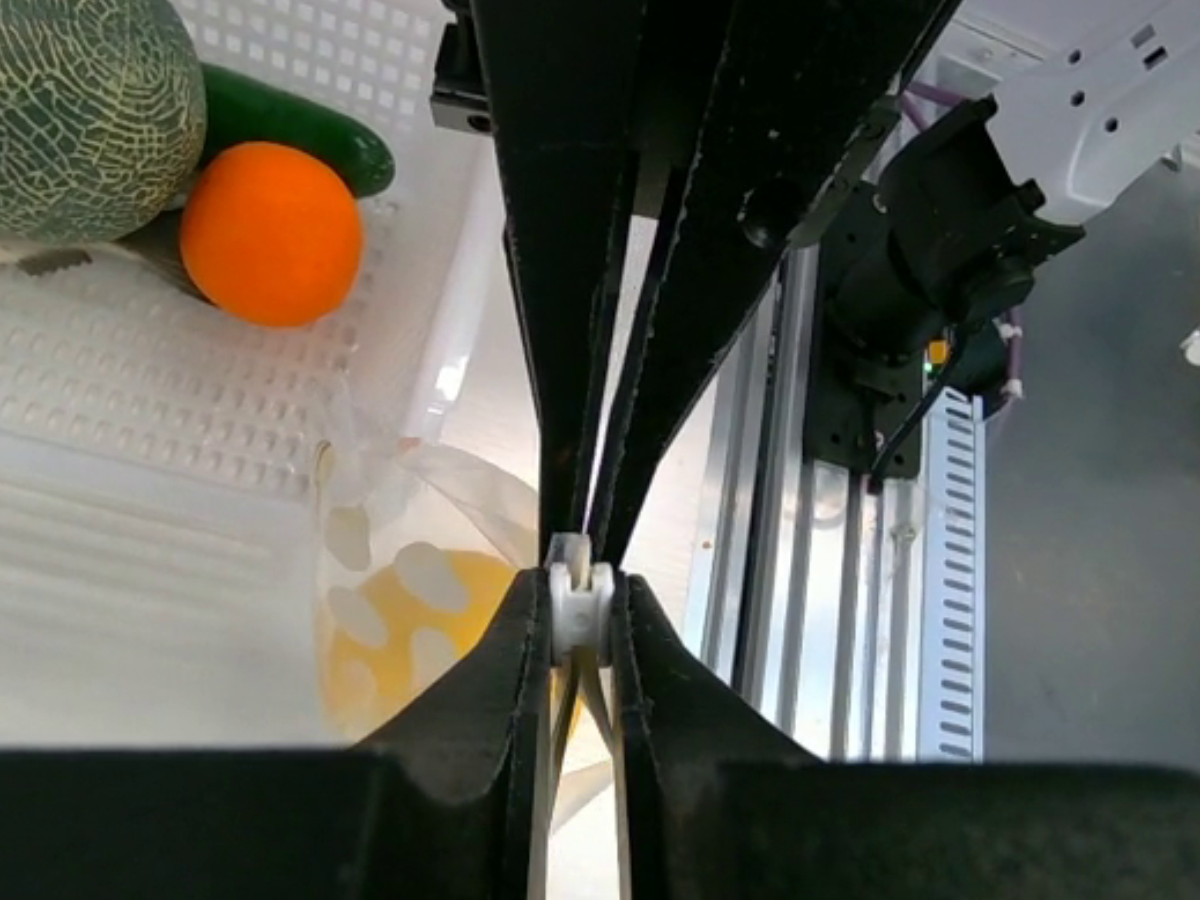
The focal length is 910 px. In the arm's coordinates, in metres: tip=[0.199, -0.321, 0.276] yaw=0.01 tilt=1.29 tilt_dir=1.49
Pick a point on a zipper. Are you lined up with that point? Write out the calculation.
Zipper: pixel (583, 618)
Spot straight below the gripper: (590, 599)
Error right in the image ≈ -0.005 m
Error up in the image ≈ -0.007 m
Image right, in the arm's axes = (cos(yaw), sin(yaw)) = (cos(0.01), sin(0.01)) = (1.000, 0.010)
Image up, in the arm's axes = (-sin(yaw), cos(yaw)) = (-0.010, 1.000)
Move = error right × image right + error up × image up = -0.005 × (1.000, 0.010) + (-0.007) × (-0.010, 1.000) = (-0.005, -0.007) m
Target = tip + move = (0.199, -0.321) + (-0.005, -0.007) = (0.194, -0.328) m
Distance to move = √((-0.005)² + (-0.007)²) = 0.009 m
Lined up (within 0.02 m)? 0.009 < 0.02, so yes
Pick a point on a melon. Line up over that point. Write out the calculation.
Melon: pixel (21, 70)
Spot straight below the gripper: (590, 599)
Error right in the image ≈ -0.162 m
Error up in the image ≈ 0.199 m
Image right, in the arm's axes = (cos(yaw), sin(yaw)) = (cos(0.01), sin(0.01)) = (1.000, 0.010)
Image up, in the arm's axes = (-sin(yaw), cos(yaw)) = (-0.010, 1.000)
Move = error right × image right + error up × image up = -0.162 × (1.000, 0.010) + 0.199 × (-0.010, 1.000) = (-0.164, 0.197) m
Target = tip + move = (0.199, -0.321) + (-0.164, 0.197) = (0.035, -0.124) m
Distance to move = √((-0.164)² + 0.197²) = 0.256 m
Lined up before the move (within 0.02 m)? 0.256 ≥ 0.02, so no
